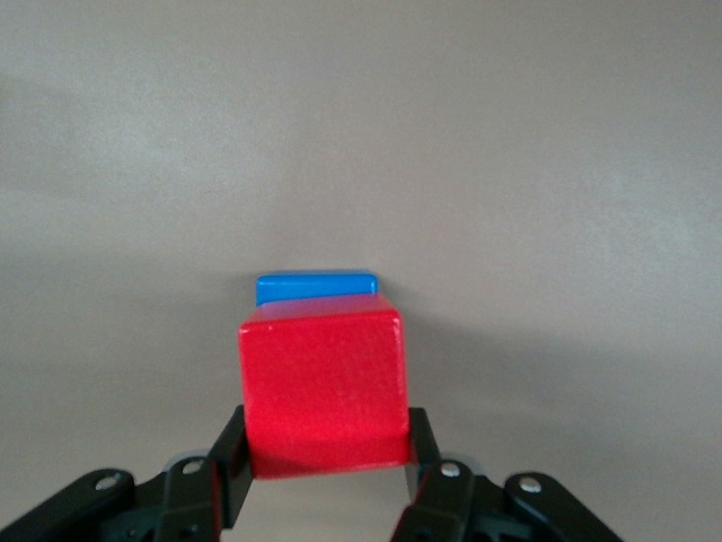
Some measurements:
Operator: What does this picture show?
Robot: It shows a red block between the fingers of a black gripper, with a blue object partly hidden behind it, against a plain grey surface.
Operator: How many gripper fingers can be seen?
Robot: Two gripper fingers can be seen.
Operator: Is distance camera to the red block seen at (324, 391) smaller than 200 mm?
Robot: yes
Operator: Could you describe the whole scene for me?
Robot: A black two-fingered gripper reaches in from the bottom of the view, with a red block between its fingers. Part of a blue object shows just behind the red block. The background is a plain, greyish surface with soft shadows and a slight sheen.
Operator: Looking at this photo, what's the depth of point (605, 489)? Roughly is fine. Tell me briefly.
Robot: The camera is separated from point (605, 489) by 235 mm.
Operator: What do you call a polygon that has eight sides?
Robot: An octagon
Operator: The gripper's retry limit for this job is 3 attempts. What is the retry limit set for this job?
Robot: The retry limit is 3 attempts.
